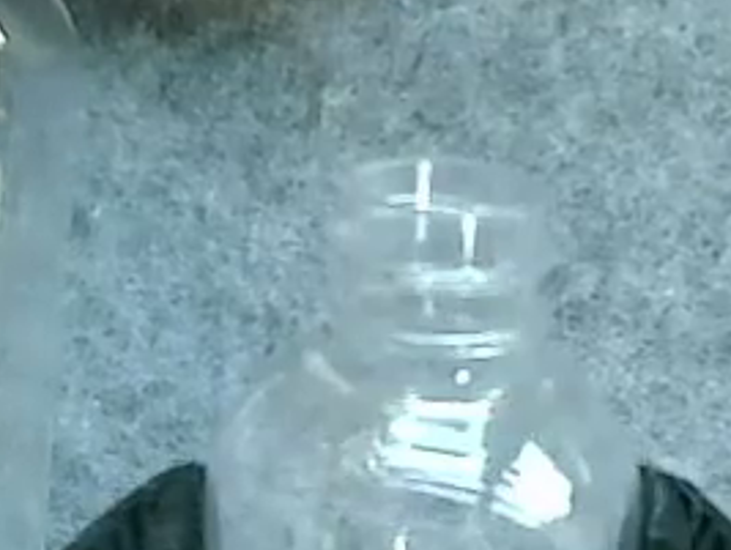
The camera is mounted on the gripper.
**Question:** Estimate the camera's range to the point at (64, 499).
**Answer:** 0.200 metres

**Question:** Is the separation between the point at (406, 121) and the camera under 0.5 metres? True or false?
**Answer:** true

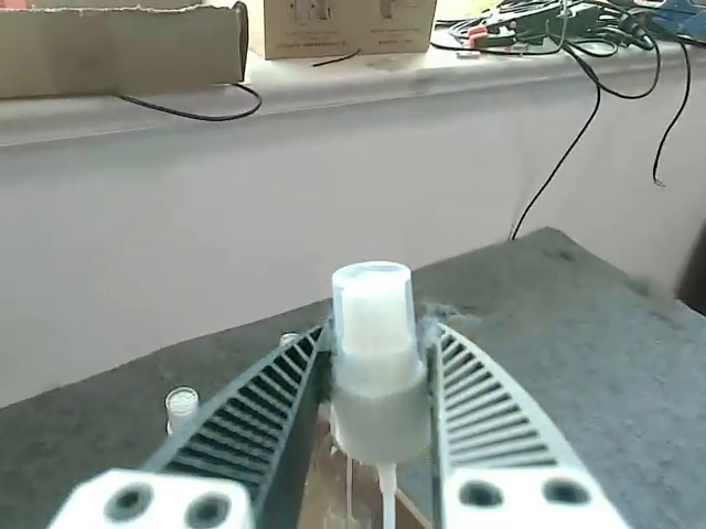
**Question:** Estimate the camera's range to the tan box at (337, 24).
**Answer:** 0.453 metres

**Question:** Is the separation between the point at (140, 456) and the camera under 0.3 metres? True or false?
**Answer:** false

